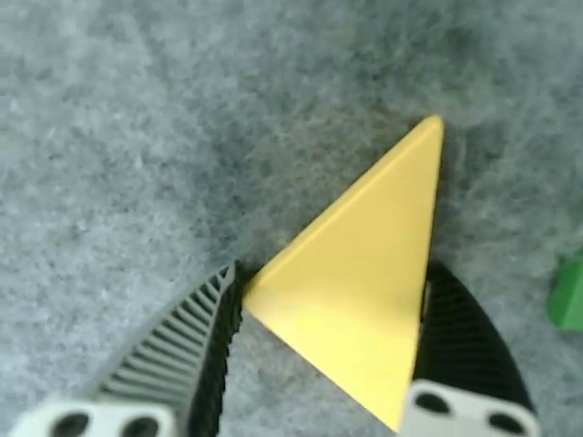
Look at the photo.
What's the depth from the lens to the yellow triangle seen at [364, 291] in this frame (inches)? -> ~4 in
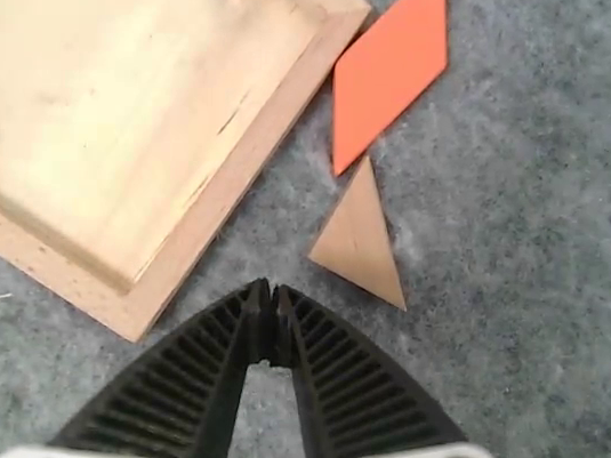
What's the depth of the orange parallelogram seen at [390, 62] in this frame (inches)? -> ~6 in
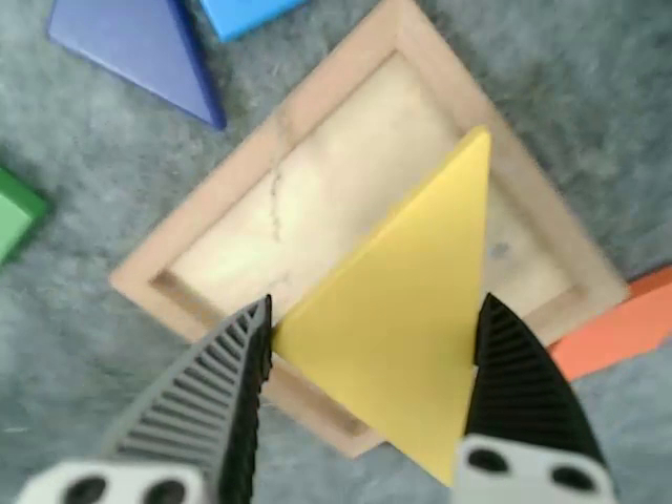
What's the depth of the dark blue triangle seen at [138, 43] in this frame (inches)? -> ~5 in
